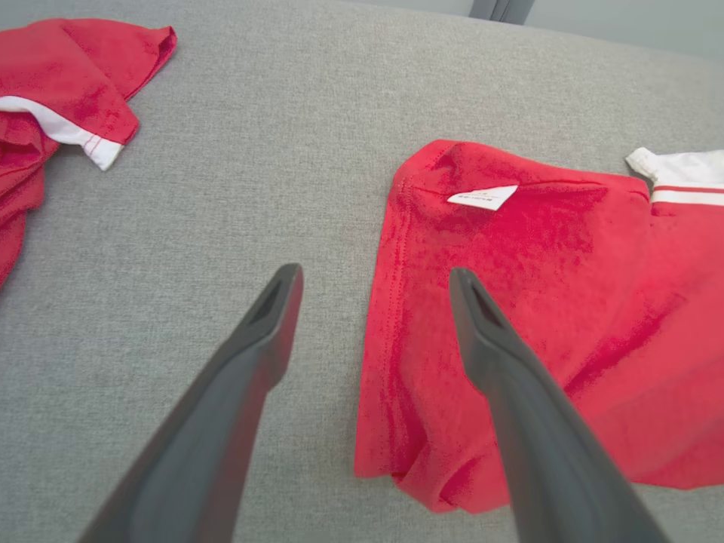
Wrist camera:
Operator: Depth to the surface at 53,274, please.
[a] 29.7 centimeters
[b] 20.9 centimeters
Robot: [b]
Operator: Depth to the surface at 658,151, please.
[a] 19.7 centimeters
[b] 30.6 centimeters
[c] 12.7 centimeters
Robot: [b]
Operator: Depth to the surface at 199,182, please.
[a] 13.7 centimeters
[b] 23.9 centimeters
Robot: [b]
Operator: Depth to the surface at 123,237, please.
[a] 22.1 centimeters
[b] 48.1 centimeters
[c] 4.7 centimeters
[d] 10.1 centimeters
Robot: [a]
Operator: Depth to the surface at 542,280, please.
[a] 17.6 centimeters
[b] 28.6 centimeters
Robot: [a]
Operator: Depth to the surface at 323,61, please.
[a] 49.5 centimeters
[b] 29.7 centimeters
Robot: [b]
